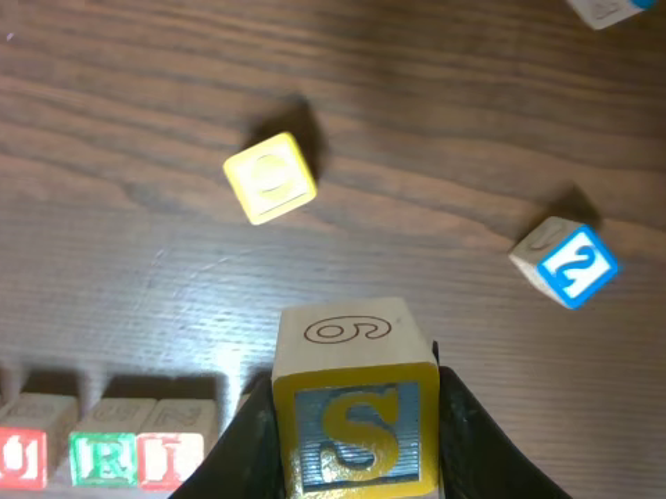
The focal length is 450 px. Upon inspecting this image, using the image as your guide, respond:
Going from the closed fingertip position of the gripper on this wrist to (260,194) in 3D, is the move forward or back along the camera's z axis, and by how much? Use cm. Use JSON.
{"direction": "forward", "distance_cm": 9.4}

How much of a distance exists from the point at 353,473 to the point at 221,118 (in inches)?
6.80

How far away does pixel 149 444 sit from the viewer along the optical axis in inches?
8.31

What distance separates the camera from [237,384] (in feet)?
0.785

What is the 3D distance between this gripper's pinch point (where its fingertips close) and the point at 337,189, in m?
0.140

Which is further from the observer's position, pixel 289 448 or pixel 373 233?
pixel 373 233

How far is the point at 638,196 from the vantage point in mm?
224

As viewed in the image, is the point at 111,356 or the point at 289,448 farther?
the point at 111,356

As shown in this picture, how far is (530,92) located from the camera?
0.212 meters

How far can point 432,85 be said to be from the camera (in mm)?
210

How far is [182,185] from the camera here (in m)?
0.217

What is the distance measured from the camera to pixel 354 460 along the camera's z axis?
8.4 centimetres

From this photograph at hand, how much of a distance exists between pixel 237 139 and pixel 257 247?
0.053 meters

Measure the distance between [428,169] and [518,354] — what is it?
4.41 inches

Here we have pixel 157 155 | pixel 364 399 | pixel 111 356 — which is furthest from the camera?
pixel 111 356

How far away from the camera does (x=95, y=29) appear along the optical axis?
0.202 m

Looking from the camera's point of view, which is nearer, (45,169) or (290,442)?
(290,442)

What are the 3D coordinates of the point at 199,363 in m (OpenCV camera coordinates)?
(-0.069, 0.059, 0.236)

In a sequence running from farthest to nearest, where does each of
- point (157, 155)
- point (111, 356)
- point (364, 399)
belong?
point (111, 356)
point (157, 155)
point (364, 399)

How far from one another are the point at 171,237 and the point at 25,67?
9.8cm

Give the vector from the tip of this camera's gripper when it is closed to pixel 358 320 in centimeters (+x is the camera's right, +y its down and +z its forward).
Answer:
(0.3, -1.9, 0.5)

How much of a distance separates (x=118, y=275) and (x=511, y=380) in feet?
0.699

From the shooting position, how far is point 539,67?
0.687 feet

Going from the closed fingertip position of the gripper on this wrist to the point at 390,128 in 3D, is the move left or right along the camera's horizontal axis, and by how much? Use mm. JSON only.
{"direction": "right", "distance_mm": 25}

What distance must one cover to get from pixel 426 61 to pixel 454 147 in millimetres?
42

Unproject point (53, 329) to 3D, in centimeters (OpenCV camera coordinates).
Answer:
(-14.1, 4.0, 23.0)

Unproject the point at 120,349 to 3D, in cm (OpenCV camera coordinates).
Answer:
(-10.9, 5.2, 23.3)
